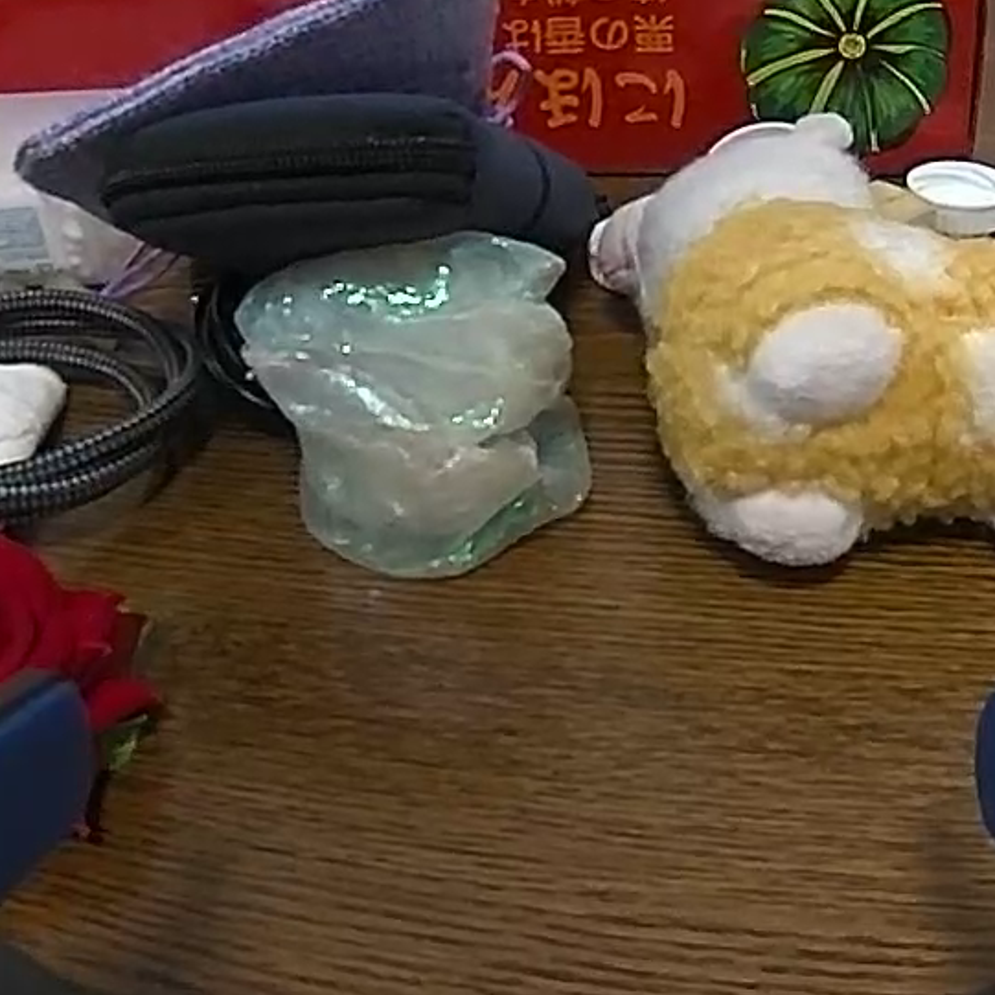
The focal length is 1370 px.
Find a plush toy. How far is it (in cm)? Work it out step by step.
Location: (922, 361)
Edges: (789, 565), (950, 235)
Size in pixels = √((950 - 789)² + (565 - 235)²) = 367 px
Actual size ≈ 6.4 cm
Depth = focal length × actual size / size in pixels = 1370 × 6.4 / 367 = 23.9 cm
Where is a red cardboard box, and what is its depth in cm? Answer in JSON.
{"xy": [628, 48], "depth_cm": 37.4}
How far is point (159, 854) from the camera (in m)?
0.196
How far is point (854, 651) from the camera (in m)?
0.225
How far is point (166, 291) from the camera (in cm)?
35.7
